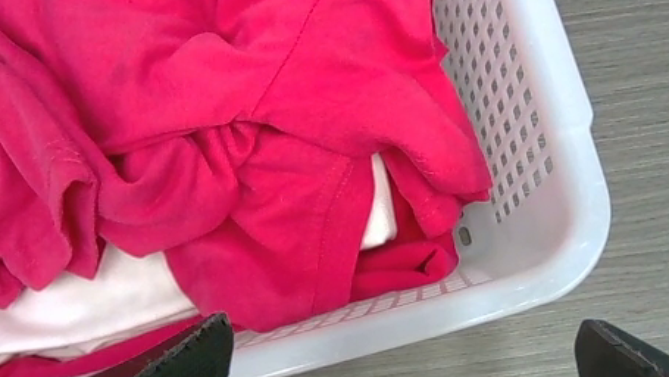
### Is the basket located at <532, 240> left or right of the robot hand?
From what I can see, right.

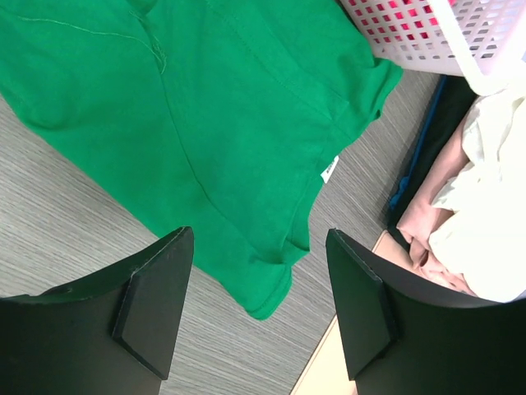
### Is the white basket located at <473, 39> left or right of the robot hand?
From what I can see, right.

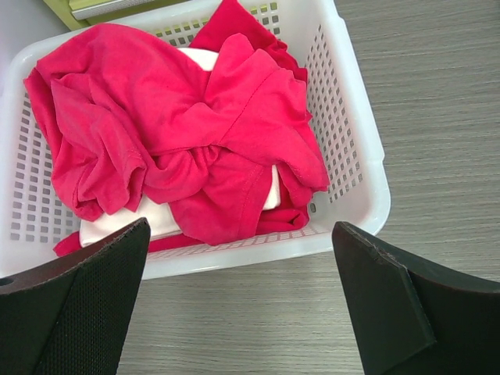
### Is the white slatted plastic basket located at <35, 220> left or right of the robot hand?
From what I can see, left.

